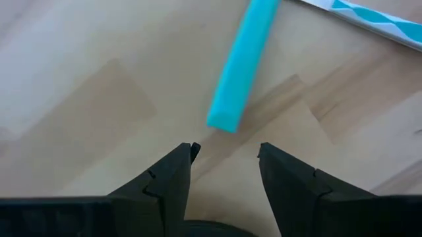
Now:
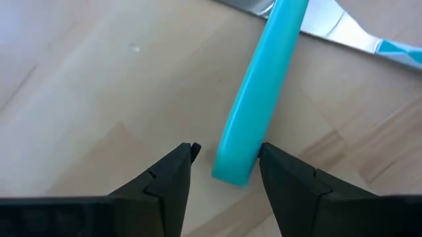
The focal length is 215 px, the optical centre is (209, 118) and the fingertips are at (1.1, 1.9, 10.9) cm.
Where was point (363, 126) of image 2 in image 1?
[317, 72]
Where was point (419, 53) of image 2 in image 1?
[367, 11]
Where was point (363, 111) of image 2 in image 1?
[318, 59]
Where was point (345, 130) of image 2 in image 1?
[303, 75]
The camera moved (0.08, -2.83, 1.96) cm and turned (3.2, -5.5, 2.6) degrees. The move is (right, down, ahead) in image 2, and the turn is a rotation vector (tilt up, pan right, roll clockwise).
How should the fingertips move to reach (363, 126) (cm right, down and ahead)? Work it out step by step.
Match in image 1: (317, 72)
Lens distortion: small
Corrected for the turn = (317, 72) rotated by (-3.2, 5.5, -2.6) degrees = (341, 77)
Shift in y = 77 - 126 = -49 px
Pixels from centre = 77 - 118 = -41 px
Depth = (focal length * move down - pixels from centre * move ahead) / shift = (215 * (-2.83) - (-41) * 1.96) / (-49) = (-608.45 - (-80.36)) / (-49) = -528.09 / (-49) = 10.8 cm
Right of the camera = (x - centre x) * depth / focal length = (363 - 209) * 10.8 / 215 = 7.7 cm
Down from the camera = (y - centre y) * depth / focal length = (126 - 118) * 10.8 / 215 = 0.4 cm
From the fingertips = (right, down, depth) - fingertips = (7.7, 0.4, 10.8) - (1.1, 1.9, 10.9) = (6.6, -1.5, -0.1) cm
Is that point where the fingertips would close? no
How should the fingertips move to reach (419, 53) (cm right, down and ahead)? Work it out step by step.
Match in image 1: (367, 11)
Lens distortion: small
Corrected for the turn = (367, 11) rotated by (-3.2, 5.5, -2.6) degrees = (391, 10)
Shift in y = 10 - 53 = -43 px
Pixels from centre = 10 - 118 = -108 px
Depth = (focal length * move down - pixels from centre * move ahead) / shift = (215 * (-2.83) - (-108) * 1.96) / (-43) = (-608.45 - (-211.68)) / (-43) = -396.77 / (-43) = 9.2 cm
Right of the camera = (x - centre x) * depth / focal length = (419 - 209) * 9.2 / 215 = 9.0 cm
Down from the camera = (y - centre y) * depth / focal length = (53 - 118) * 9.2 / 215 = -2.8 cm
From the fingertips = (right, down, depth) - fingertips = (9.0, -2.8, 9.2) - (1.1, 1.9, 10.9) = (7.9, -4.7, -1.7) cm
Is that point where the fingertips would close? no
